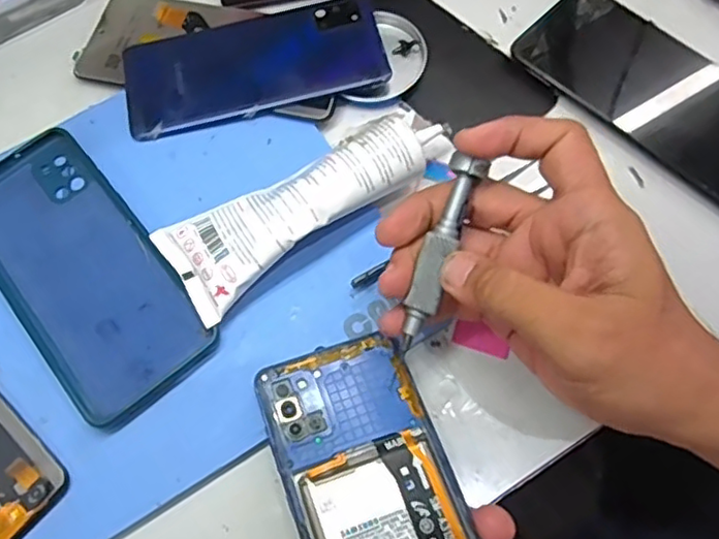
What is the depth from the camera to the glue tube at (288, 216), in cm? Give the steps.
Edges: (183, 286), (440, 126)
Actual span parallel to the image plane ~ 15.8 cm
Apparent span = sqrt((440 - 183)**2 + (286 - 126)**2) = 303 px
Focal length ~ 640 px
Depth = focal length * actual span / apparent span = 640 * 15.8 / 303 = 33.4 cm
